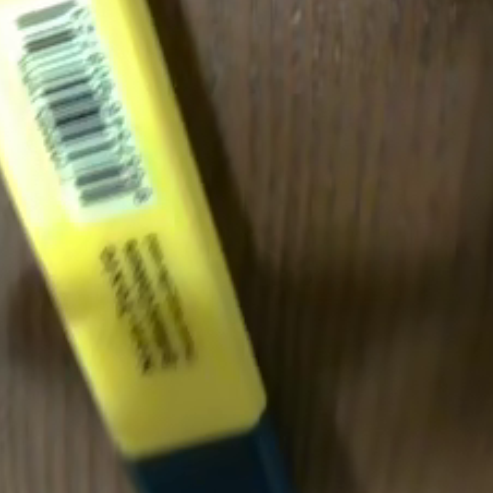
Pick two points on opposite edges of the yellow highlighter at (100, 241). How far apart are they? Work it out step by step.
Real size ≈ 2.4 cm
Endpoints: (38, 261), (209, 208)
Apparent size = √((209 - 38)² + (261 - 208)²) = 179 px
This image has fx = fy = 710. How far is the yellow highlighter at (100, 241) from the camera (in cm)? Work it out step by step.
Distance = focal length · real size / apparent size = 710 · 2.4 / 179 = 9.5 cm
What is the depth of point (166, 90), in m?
0.09
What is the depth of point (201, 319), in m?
0.10
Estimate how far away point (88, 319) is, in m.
0.10
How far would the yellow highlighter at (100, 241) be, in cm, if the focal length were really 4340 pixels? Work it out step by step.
Distance = focal length · real size / apparent size = 4340 · 2.4 / 179 = 58.2 cm
